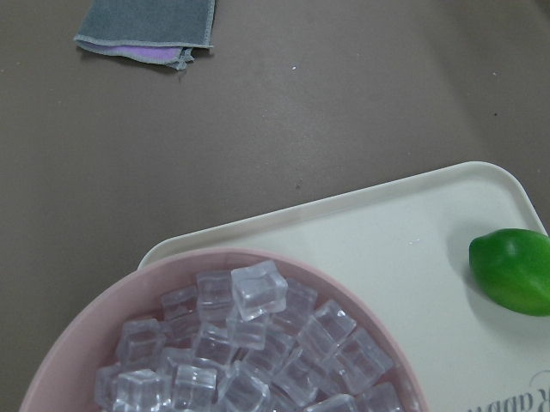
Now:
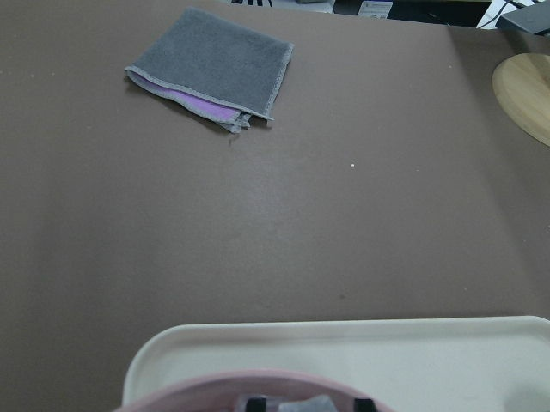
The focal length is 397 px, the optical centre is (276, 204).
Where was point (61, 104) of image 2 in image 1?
[32, 88]
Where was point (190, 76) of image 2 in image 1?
[130, 28]
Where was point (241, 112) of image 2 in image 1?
[182, 49]
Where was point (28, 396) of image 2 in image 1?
[72, 312]
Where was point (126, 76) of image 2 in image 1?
[77, 46]
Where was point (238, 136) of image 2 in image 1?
[185, 71]
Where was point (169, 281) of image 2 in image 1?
[153, 209]
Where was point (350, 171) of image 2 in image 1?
[292, 74]
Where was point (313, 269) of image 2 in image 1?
[269, 170]
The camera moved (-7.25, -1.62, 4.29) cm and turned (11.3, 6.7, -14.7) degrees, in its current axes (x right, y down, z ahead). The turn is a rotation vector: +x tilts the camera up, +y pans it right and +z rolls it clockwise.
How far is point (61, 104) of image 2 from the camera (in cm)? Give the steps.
Match in image 1: (32, 88)
Lens distortion: small
Corrected for the turn = (32, 88) rotated by (-11.3, -6.7, 14.7) degrees = (9, 99)
Shift in x = 9 − 61 = -52 px
Pixels from centre = 9 − 276 = -267 px
Depth = (focal length × move right − pixels from centre × move ahead) ÷ shift = (397 × (-7.25) − (-267) × 4.29) ÷ (-52) = (-2878.25 − (-1145.43)) ÷ (-52) = -1732.82 ÷ (-52) = 33.3 cm
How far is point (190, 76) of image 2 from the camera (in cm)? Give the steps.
Match in image 1: (130, 28)
Lens distortion: small
Corrected for the turn = (130, 28) rotated by (-11.3, -6.7, 14.7) degrees = (127, 74)
Shift in x = 127 − 190 = -63 px
Pixels from centre = 127 − 276 = -149 px
Depth = (focal length × move right − pixels from centre × move ahead) ÷ shift = (397 × (-7.25) − (-149) × 4.29) ÷ (-63) = (-2878.25 − (-639.21)) ÷ (-63) = -2239.04 ÷ (-63) = 35.5 cm
